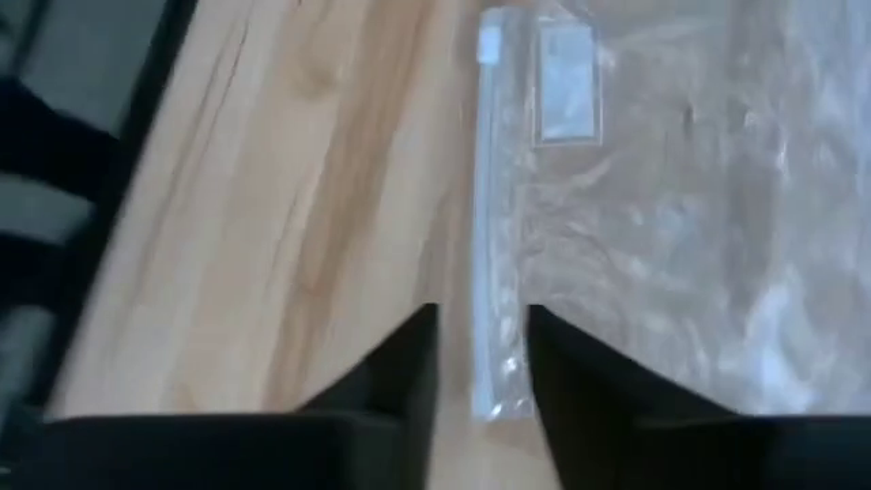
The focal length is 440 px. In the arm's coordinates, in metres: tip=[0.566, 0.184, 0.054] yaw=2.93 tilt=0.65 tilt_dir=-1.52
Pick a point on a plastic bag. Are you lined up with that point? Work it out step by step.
Plastic bag: at (672, 181)
Where the gripper would land if lowered vertically: (501, 335)
Gap right in the image ≈ 0.066 m
Gap up in the image ≈ 0.055 m
Image right, in the arm's axes = (cos(yaw), sin(yaw)) = (cos(2.93), sin(2.93)) = (-0.978, 0.210)
Image up, in the arm's axes = (-sin(yaw), cos(yaw)) = (-0.210, -0.978)
Move = gap right × image right + gap up × image up = 0.066 × (-0.978, 0.210) + 0.055 × (-0.210, -0.978) = (-0.076, -0.040) m
Goal = tip + move = (0.566, 0.184) + (-0.076, -0.040) = (0.490, 0.144) m
Distance to move = √((-0.076)² + (-0.040)²) = 0.086 m
Lined up (within 0.02 m)? 0.086 ≥ 0.02, so no
